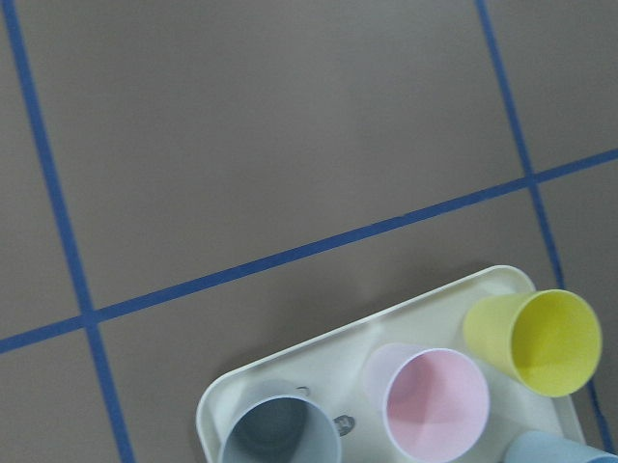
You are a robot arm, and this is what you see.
far object pixel (516,179) vs pixel (453,437): Pixel (516,179)
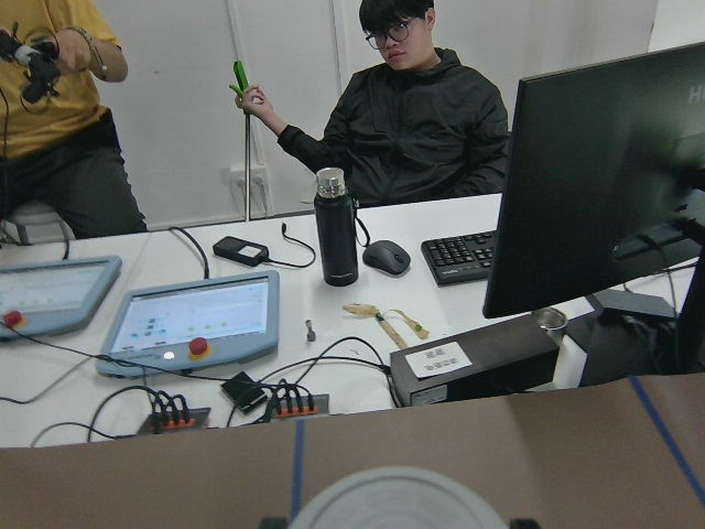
far object pixel (14,76) vs pixel (149,333): Pixel (14,76)
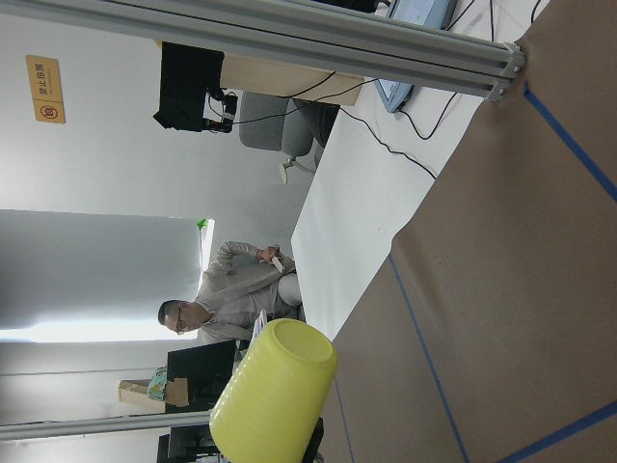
far object pixel (394,309) vs pixel (341,31): Pixel (394,309)
